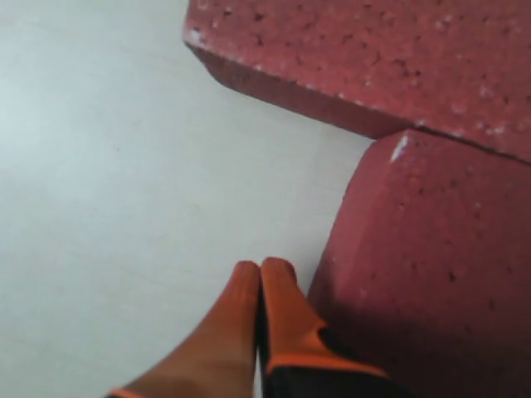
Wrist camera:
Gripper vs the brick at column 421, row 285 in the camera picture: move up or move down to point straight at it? up
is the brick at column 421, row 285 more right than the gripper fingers yes
